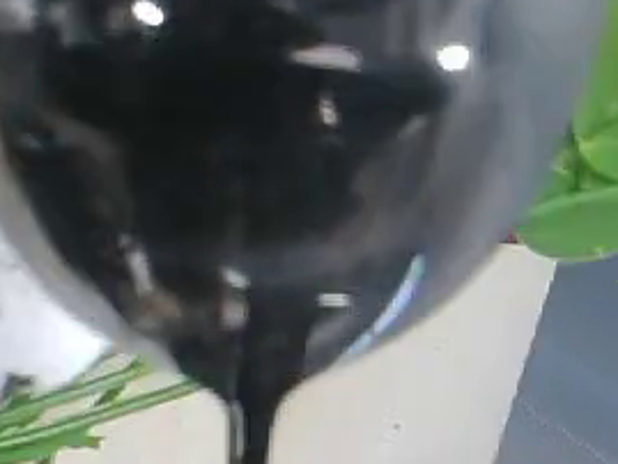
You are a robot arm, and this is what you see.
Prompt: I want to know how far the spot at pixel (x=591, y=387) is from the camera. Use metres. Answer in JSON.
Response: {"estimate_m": 1.012}

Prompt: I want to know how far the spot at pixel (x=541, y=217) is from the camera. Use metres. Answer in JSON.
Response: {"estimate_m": 0.266}

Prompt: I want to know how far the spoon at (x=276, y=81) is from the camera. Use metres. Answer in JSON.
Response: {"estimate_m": 0.092}

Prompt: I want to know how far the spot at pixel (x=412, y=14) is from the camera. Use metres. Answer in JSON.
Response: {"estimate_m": 0.095}

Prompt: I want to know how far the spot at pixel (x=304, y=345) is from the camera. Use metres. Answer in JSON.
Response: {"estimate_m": 0.101}

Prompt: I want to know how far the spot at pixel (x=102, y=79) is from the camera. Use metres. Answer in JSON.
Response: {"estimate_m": 0.092}

